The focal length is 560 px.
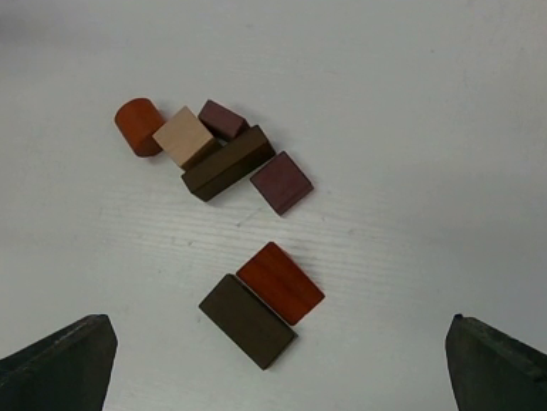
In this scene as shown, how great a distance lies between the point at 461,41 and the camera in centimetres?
37.2

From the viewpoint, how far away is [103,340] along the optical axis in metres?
0.14

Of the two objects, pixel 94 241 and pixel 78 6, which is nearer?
pixel 94 241

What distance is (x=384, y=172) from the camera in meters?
0.36

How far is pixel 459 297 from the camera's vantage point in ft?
1.11

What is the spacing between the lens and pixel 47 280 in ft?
1.28

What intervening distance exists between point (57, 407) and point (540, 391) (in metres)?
0.09

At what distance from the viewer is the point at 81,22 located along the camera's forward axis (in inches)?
16.85

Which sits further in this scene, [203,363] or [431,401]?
[203,363]

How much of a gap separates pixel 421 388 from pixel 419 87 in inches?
7.55

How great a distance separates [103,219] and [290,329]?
0.15 meters

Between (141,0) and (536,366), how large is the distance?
1.300 feet

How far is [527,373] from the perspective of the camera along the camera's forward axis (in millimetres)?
97

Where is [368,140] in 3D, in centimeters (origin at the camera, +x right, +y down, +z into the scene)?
(6.2, -4.2, 37.0)

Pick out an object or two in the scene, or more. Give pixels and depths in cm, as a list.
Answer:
- white tabletop [466, 167]: 35.5 cm
- flat dark brown bar [249, 320]: 34.6 cm
- loose wood blocks [222, 152]: 35.6 cm

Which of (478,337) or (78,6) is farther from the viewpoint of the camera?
(78,6)

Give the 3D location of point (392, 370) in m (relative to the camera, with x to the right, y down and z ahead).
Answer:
(0.073, 0.101, 0.337)

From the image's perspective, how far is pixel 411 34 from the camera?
37.9cm
